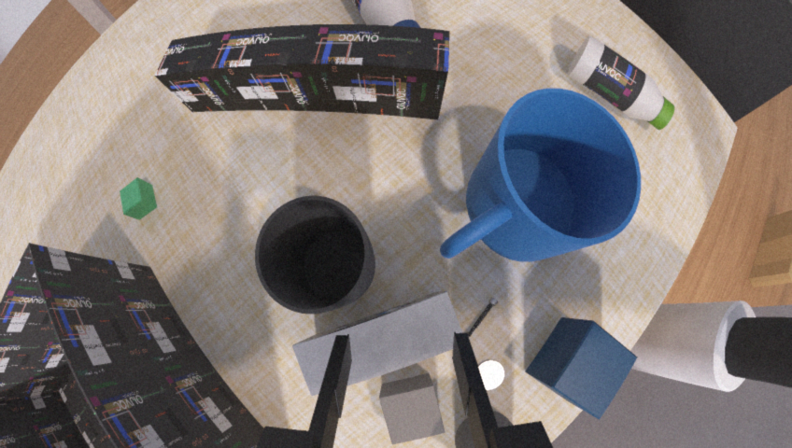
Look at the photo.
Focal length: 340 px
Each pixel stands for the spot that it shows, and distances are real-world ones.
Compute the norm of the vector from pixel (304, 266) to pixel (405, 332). approx. 92 mm
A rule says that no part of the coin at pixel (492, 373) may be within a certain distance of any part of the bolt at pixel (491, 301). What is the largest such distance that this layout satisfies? approx. 21 mm
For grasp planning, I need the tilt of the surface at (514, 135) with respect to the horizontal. approx. 90°
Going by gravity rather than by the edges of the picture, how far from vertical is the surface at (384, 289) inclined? approx. 90°
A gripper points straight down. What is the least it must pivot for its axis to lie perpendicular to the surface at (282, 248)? approx. 89°
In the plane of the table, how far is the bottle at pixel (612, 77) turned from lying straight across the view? approx. 31°
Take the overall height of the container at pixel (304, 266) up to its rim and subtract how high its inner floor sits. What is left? approx. 72 mm
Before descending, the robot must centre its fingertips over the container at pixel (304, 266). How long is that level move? approx. 60 mm
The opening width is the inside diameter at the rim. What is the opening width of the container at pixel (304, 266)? approx. 52 mm
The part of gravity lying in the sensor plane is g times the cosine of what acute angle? approx. 78°
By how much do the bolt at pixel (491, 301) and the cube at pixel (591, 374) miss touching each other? approx. 48 mm
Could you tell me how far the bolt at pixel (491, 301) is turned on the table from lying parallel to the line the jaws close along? approx. 51°
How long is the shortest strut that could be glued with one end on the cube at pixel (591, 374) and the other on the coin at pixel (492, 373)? approx. 16 mm
